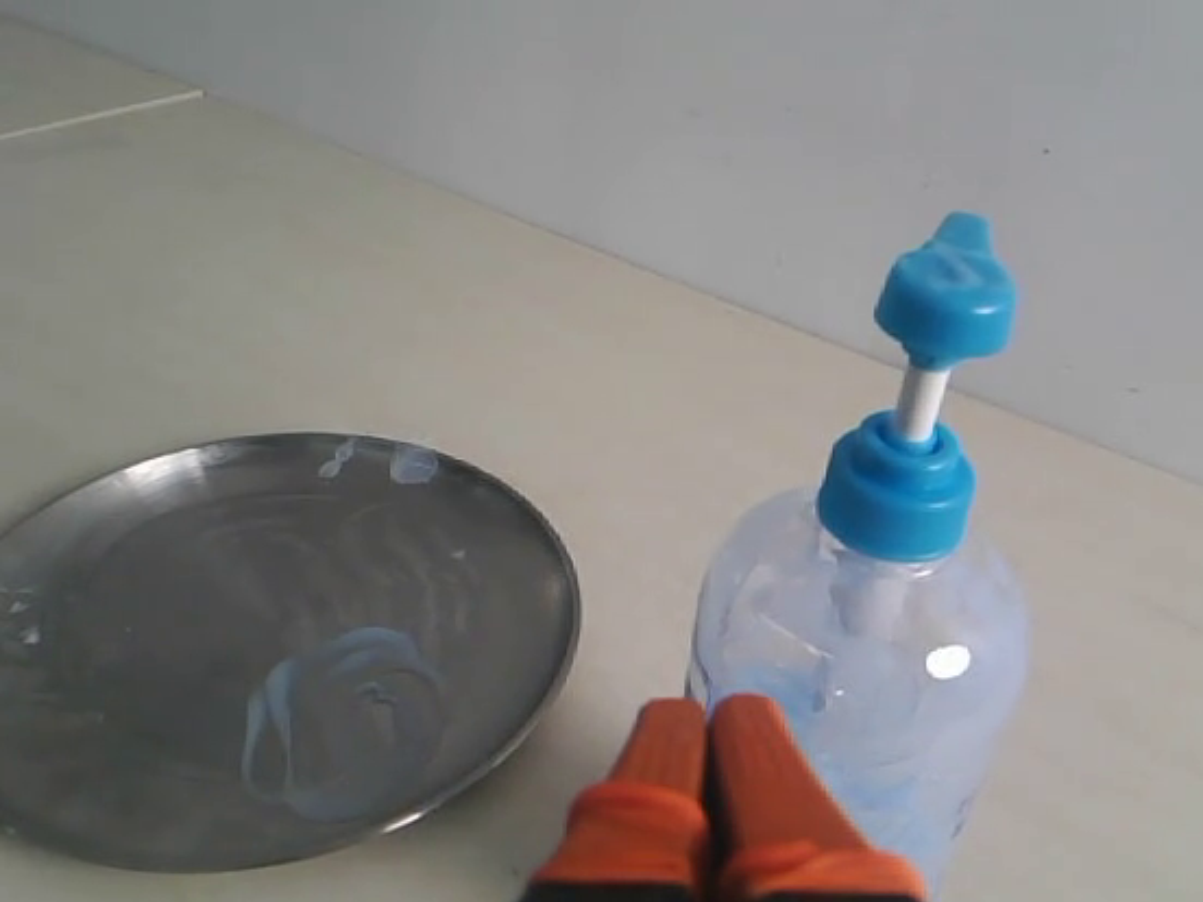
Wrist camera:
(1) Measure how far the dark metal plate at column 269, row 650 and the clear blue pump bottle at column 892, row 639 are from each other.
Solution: 12.5 in.
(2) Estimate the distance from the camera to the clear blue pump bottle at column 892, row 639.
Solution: 10.1 in.
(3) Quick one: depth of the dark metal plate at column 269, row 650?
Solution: 18.5 in.
